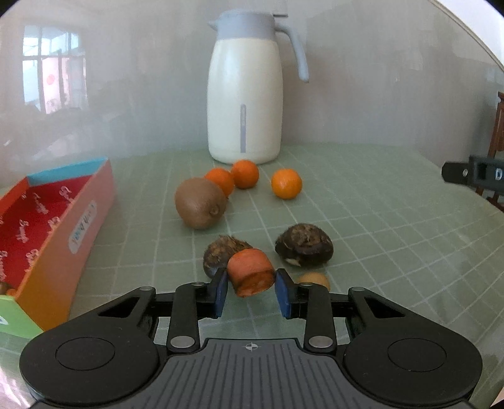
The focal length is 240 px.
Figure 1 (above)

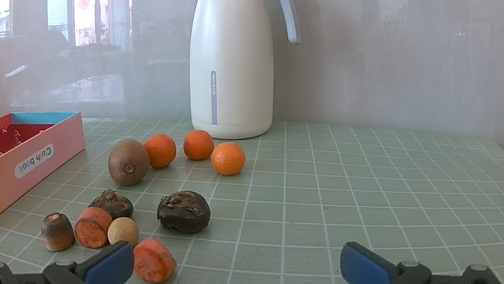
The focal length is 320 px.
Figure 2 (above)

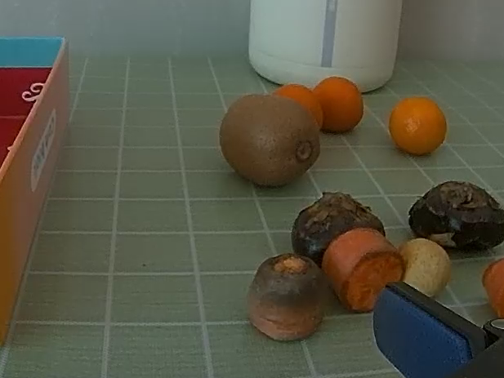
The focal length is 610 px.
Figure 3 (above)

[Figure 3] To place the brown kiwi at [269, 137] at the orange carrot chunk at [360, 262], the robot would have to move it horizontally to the right in the image.
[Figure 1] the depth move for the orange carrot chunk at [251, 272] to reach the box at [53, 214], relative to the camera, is farther
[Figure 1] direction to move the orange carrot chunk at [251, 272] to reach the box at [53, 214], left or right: left
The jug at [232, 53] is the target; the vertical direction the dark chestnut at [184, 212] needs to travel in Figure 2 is up.
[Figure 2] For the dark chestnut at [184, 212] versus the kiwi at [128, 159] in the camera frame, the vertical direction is down.
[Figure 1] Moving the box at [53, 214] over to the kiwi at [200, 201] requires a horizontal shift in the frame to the right.
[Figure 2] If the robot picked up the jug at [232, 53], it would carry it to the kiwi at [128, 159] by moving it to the left in the frame.
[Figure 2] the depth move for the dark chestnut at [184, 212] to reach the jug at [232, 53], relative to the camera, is farther
